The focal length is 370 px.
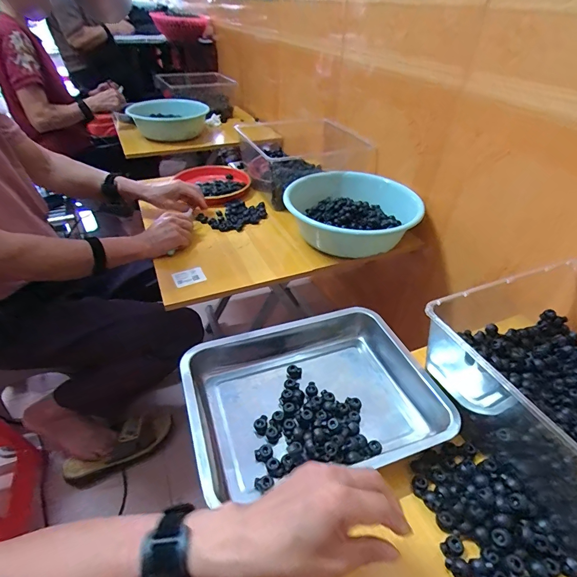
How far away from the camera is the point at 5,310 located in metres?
0.702

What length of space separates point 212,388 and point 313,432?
0.164 m

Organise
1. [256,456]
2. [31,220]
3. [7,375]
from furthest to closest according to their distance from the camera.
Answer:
[7,375], [31,220], [256,456]

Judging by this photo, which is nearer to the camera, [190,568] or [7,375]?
[190,568]

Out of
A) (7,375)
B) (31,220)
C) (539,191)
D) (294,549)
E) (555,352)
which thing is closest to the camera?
(294,549)

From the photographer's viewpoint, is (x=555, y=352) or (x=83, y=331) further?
(x=83, y=331)

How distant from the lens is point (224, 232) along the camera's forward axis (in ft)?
2.882

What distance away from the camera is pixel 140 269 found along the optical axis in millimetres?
949

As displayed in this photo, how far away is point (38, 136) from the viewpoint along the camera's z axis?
138.9 centimetres

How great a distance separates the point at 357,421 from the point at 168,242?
528 millimetres

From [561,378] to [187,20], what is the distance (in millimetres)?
2776

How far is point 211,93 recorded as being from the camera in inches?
71.54

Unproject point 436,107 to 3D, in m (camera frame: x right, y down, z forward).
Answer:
(0.314, -0.383, 0.778)

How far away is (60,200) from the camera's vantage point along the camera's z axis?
134.0 centimetres

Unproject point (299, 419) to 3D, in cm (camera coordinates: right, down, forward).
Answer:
(1.4, 17.0, 47.5)

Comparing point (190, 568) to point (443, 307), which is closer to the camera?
point (190, 568)

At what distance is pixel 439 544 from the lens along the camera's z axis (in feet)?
1.234

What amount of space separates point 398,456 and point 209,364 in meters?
0.280

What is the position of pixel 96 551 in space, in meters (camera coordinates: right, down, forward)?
(-0.152, 0.209, 0.291)

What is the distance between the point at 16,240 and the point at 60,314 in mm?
204

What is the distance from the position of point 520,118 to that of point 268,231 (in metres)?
0.572

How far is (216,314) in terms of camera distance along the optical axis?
1.275m

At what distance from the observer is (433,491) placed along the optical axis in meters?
0.412
